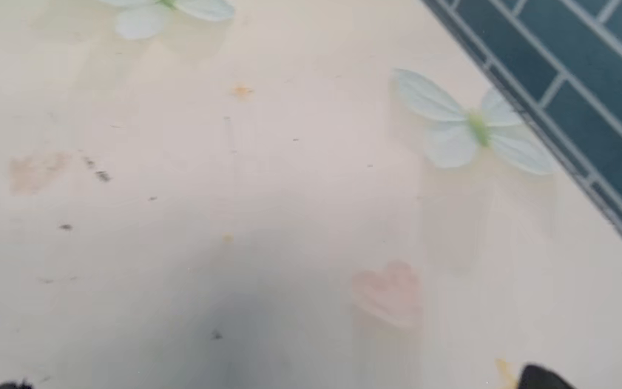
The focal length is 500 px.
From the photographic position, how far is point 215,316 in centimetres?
24.9

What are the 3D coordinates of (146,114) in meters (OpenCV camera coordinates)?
(-0.104, -0.048, 0.303)

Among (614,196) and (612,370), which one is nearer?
(612,370)

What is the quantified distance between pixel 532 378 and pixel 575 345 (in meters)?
0.213

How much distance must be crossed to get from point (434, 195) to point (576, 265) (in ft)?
0.280

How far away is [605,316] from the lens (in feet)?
0.989

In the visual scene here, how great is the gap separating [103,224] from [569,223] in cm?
27.7

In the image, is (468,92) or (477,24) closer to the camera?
(468,92)

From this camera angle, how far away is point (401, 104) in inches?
14.13

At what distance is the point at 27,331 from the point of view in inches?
8.78

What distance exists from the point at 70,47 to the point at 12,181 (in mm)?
104

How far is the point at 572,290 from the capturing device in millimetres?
306

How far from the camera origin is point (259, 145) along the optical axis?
31.0cm

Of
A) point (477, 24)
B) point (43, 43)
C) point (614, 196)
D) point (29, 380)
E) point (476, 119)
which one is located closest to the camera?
point (29, 380)

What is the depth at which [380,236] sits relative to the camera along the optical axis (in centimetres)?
29.6

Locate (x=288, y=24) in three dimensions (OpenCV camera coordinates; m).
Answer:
(-0.018, -0.126, 0.380)

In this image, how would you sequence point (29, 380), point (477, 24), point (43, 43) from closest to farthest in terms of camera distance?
point (29, 380) < point (43, 43) < point (477, 24)

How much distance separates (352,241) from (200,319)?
93mm

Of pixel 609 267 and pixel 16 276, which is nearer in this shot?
pixel 16 276

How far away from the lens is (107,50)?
32.3cm

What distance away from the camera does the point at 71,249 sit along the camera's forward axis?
24.7cm

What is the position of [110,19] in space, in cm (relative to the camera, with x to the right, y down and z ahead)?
(-14.7, -11.9, 33.9)
